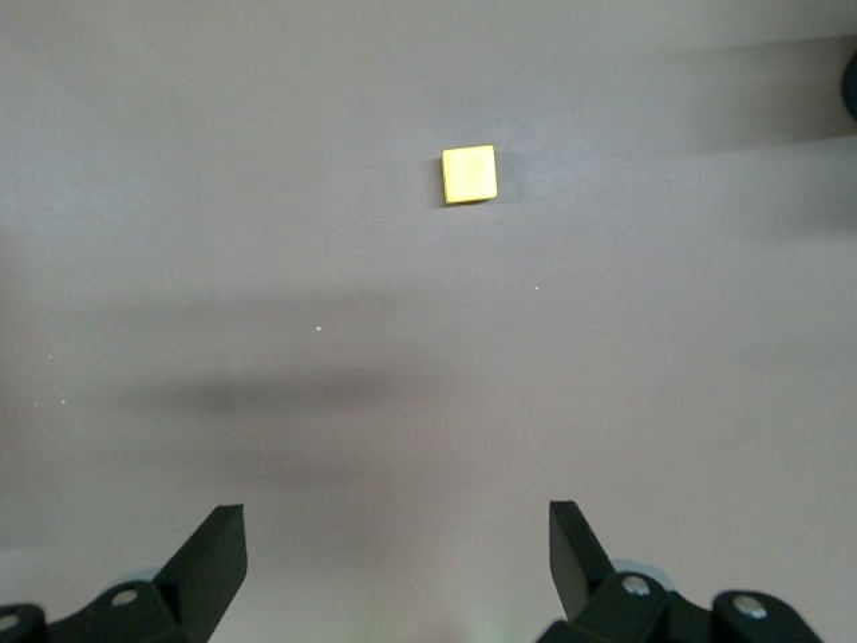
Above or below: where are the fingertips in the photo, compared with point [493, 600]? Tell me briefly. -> The fingertips appear above point [493, 600] in the photo.
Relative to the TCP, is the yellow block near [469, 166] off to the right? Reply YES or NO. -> YES.
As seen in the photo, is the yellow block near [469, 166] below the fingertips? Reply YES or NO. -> NO.
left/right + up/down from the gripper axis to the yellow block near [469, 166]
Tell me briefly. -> Shift 5.0 cm right and 17.1 cm up.
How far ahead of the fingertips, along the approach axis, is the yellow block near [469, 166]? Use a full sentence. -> Along the gripper's pointing direction, the yellow block near [469, 166] lies ahead of the fingertips by 35.8 cm.
